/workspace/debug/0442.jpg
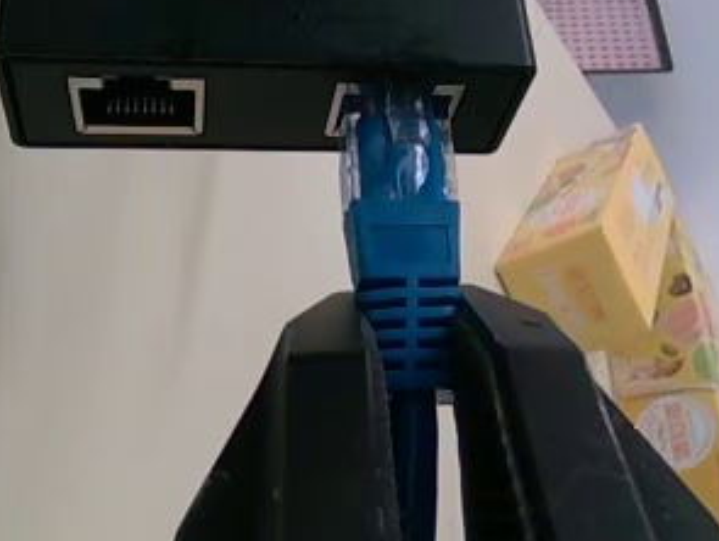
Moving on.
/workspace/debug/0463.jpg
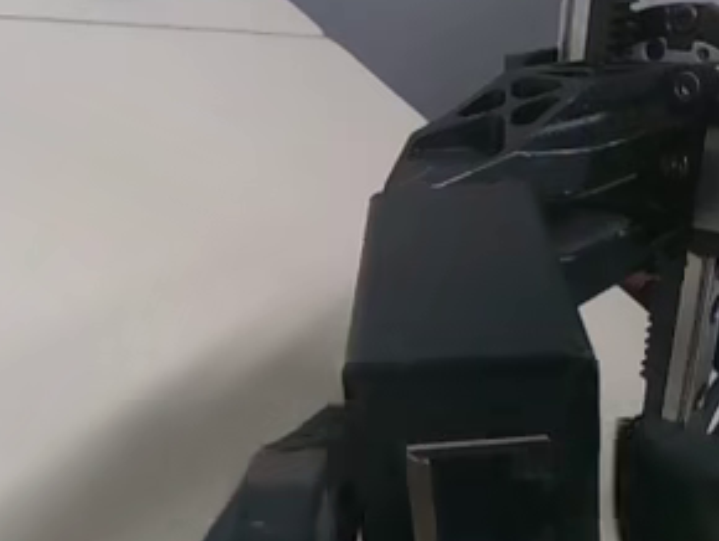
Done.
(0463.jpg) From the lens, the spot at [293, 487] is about 8.1 cm away.
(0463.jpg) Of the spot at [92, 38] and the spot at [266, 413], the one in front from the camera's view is the spot at [266, 413].
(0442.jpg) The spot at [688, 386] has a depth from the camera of 57.4 cm.
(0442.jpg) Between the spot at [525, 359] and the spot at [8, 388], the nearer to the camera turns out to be the spot at [525, 359].
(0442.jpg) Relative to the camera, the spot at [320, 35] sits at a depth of 11.2 cm.
